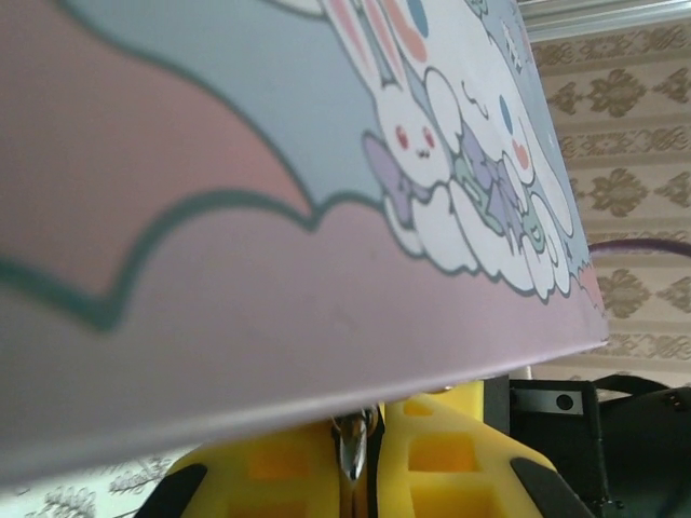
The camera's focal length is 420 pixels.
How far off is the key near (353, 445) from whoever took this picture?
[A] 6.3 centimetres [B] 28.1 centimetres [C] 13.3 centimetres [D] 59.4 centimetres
A
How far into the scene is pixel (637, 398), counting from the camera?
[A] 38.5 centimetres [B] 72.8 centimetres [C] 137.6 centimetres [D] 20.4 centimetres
D
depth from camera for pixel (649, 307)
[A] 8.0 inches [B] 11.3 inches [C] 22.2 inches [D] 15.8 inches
C
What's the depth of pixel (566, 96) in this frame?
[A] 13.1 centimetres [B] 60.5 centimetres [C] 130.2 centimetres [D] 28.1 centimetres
B
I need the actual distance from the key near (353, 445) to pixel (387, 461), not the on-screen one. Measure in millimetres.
6 millimetres
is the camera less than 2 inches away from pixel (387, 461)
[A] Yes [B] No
B
